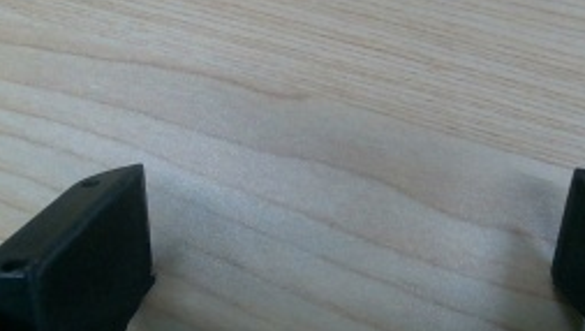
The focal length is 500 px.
Please report the distance between the lens and the surface at (237, 311). Use inches. No need to be exact.
4 inches
If I'm looking through this camera, how far away is the surface at (107, 38)? Use inches. No need to be exact.
5 inches
How far from the camera would you say the surface at (468, 285) is? Use inches. No need to be exact.
4 inches
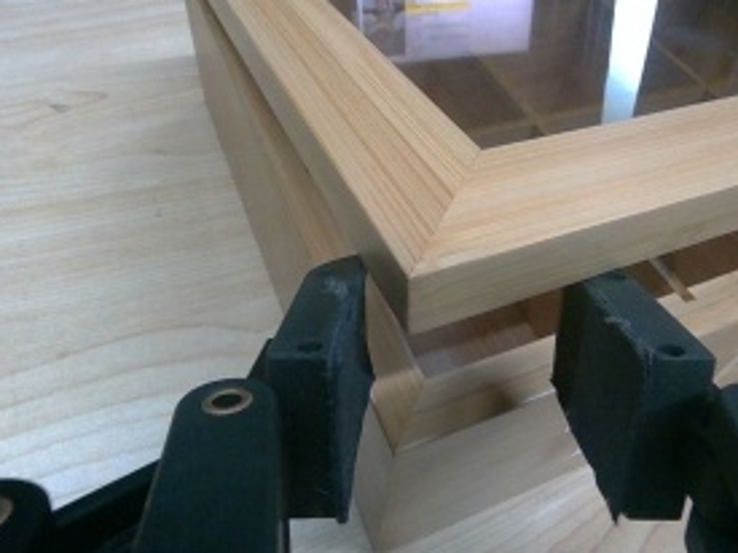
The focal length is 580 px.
Please report the distance between the lens and the surface at (119, 272). Use inches. No need to be exact.
9 inches
If I'm looking through this camera, how far away is the surface at (653, 465)? Use inches. No need to be exact.
3 inches
How far from the camera would you say the surface at (291, 409) is? Use inches. No need to be exact.
3 inches
